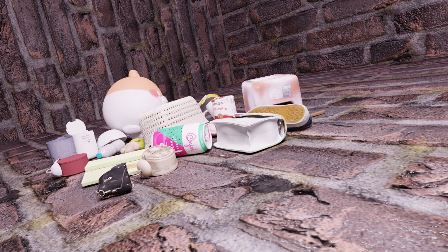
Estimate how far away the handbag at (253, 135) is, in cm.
90.8
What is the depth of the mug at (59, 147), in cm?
111.3
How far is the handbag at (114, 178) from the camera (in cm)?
74.9
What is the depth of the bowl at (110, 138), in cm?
124.9
